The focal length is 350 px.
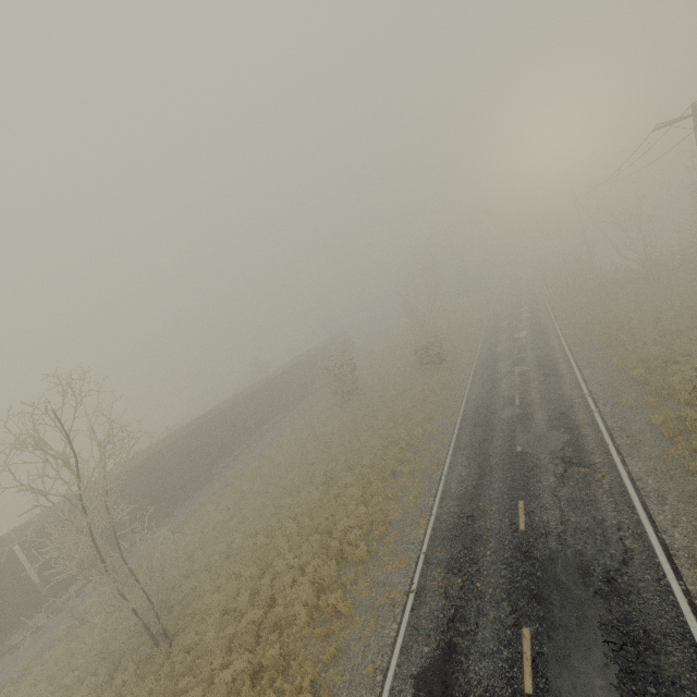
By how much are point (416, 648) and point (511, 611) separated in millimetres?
2945

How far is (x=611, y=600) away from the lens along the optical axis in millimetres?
9289

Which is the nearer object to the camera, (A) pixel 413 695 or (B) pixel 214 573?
(A) pixel 413 695

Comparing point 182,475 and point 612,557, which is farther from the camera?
point 182,475

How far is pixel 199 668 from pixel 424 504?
10542mm

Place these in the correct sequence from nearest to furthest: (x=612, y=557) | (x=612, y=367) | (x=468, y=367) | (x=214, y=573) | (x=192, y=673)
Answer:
(x=612, y=557) → (x=192, y=673) → (x=214, y=573) → (x=612, y=367) → (x=468, y=367)

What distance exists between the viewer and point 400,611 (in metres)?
11.6

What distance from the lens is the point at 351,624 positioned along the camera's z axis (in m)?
12.0

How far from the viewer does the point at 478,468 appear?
1691cm

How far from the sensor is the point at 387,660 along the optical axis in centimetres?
1031

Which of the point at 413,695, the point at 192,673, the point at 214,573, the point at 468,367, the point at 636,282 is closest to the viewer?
the point at 413,695

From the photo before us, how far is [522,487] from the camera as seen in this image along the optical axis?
47.6 feet

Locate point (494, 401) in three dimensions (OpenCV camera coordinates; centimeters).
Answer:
(967, 349, 2302)

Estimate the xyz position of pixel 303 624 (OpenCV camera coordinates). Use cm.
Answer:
(-161, 986, 1245)

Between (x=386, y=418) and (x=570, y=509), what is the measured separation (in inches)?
671

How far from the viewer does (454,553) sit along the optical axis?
12750 millimetres

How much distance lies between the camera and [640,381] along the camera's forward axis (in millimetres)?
18750

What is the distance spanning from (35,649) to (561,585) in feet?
78.6

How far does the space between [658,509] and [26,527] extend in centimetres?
2919

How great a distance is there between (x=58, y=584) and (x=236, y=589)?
11218 mm

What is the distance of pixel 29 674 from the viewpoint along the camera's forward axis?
52.9 feet

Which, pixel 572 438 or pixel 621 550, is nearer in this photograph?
pixel 621 550
